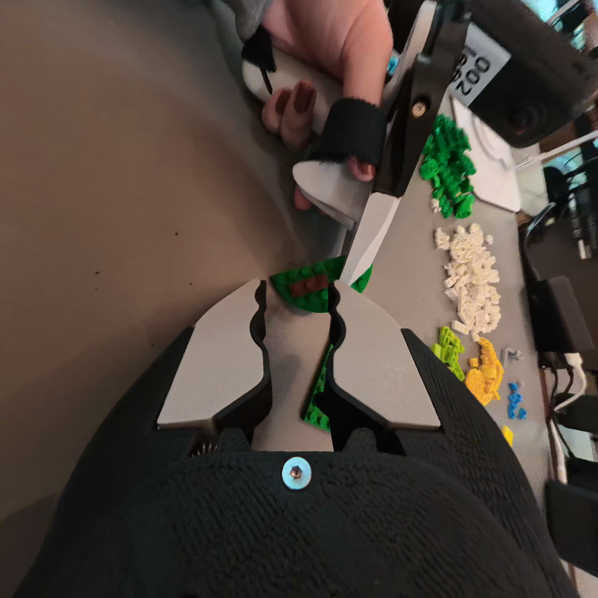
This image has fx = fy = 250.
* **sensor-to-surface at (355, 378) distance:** 2.9 in.
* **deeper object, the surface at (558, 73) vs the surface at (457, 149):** The surface at (457, 149).
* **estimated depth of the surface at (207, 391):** 2.8 in.
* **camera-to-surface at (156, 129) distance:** 5.2 in.
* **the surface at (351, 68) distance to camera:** 4.6 in.
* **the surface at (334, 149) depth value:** 4.6 in.
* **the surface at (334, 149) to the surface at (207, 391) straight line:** 4.5 in.
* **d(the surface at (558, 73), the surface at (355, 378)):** 7.4 in.
